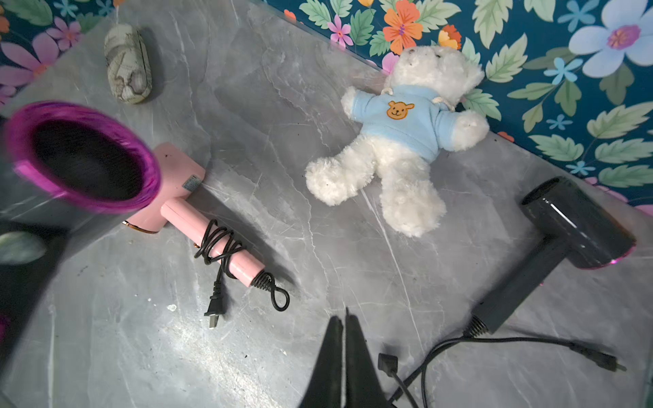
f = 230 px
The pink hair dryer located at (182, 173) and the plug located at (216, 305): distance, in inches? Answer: ~7.3in
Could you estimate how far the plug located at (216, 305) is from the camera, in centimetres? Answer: ~32.5cm
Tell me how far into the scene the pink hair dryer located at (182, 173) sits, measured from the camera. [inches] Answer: ~13.2in
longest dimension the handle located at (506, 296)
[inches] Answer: ~6.3in
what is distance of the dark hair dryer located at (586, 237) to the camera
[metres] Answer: ~0.303m
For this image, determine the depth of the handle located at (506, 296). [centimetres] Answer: ~31.9cm
